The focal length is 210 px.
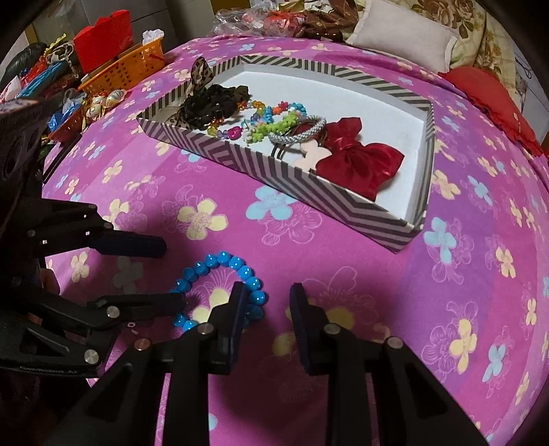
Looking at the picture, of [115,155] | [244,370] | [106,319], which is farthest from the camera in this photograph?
[115,155]

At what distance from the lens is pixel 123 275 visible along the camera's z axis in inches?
5.85

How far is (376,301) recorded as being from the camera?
11.7cm

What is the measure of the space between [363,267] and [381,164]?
82 millimetres

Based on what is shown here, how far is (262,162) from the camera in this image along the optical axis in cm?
14.1

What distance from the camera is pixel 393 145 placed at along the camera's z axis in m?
0.176

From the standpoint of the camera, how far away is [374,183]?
0.124 meters

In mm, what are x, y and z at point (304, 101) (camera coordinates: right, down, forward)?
(50, -170, 226)

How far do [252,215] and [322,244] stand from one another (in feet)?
0.182

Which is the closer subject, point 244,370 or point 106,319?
point 106,319

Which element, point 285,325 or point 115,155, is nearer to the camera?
point 285,325

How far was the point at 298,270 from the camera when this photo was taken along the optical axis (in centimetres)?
13.5

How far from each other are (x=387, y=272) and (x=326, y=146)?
0.112m

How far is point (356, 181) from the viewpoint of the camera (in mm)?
127

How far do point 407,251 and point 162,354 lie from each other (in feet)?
0.529

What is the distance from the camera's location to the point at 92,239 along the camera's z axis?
0.346 feet

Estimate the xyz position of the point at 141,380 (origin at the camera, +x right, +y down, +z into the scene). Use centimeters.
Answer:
(-4.0, 4.7, 4.7)

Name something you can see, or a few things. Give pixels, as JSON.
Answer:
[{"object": "red cushion", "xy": [494, 100]}, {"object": "orange basket", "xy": [127, 70]}]
